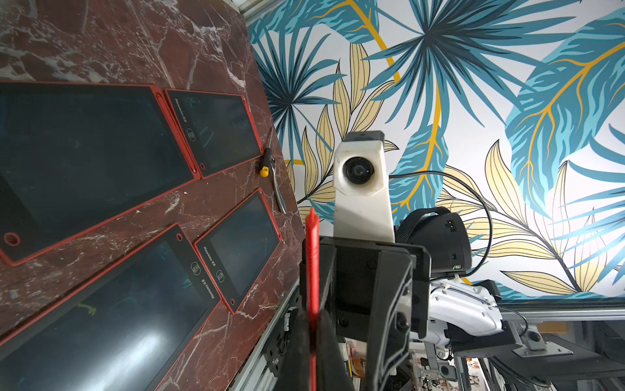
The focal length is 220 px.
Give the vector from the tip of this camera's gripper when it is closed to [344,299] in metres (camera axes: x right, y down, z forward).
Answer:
(0.026, 0.028, 0.080)

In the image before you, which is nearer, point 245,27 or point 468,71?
point 468,71

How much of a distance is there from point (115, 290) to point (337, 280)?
0.822 feet

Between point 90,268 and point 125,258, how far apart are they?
0.031m

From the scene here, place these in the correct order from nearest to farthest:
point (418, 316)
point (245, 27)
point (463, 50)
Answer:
1. point (418, 316)
2. point (463, 50)
3. point (245, 27)

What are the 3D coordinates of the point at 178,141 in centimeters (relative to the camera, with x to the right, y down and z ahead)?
(-21.4, -8.0, 35.3)

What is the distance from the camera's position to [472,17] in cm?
51.1

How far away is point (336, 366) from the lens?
0.064 m

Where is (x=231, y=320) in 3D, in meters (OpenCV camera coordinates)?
(-0.141, 0.208, 0.385)

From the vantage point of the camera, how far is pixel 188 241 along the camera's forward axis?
0.334m

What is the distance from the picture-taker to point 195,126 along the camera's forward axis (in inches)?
15.35

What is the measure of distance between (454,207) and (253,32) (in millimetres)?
790

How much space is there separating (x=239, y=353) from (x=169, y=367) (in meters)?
0.135

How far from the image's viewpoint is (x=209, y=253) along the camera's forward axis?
0.363 m

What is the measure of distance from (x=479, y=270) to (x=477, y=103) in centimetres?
45.0

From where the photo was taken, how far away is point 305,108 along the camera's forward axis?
0.699 metres

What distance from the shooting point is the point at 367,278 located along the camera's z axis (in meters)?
0.165

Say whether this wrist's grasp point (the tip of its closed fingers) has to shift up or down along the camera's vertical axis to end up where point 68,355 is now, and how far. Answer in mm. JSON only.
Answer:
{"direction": "down", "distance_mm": 89}

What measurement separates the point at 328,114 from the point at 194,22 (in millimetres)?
386

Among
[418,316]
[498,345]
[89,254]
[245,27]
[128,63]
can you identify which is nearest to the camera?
[418,316]

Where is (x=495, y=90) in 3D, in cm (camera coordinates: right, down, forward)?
(44.9, -23.9, 53.3)

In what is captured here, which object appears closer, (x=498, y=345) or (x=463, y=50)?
(x=498, y=345)

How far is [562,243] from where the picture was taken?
1.891 feet

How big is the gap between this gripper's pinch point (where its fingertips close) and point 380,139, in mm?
107

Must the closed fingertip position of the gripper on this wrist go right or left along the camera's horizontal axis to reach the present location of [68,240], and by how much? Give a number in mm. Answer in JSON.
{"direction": "left", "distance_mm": 242}

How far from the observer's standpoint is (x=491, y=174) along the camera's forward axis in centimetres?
58.3
